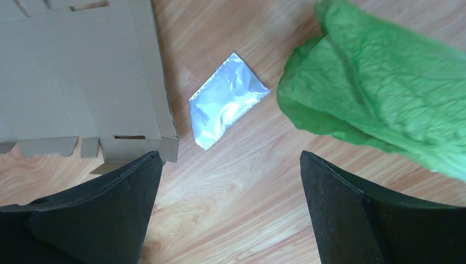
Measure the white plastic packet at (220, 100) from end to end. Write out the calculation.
True size ≈ 8.0 cm
Edge pixels: (192, 127), (252, 72)
Size in pixels = sqrt((252 - 192)^2 + (127 - 72)^2) = 81 px
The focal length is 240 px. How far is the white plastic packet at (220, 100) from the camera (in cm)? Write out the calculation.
Distance = focal length * true size / size in pixels = 240 * 8.0 / 81 = 23.7 cm
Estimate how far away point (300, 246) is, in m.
0.30
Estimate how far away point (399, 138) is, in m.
0.16
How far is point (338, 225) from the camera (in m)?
0.10
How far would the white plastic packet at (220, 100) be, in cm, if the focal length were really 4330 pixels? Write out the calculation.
Distance = focal length * true size / size in pixels = 4330 * 8.0 / 81 = 427.7 cm
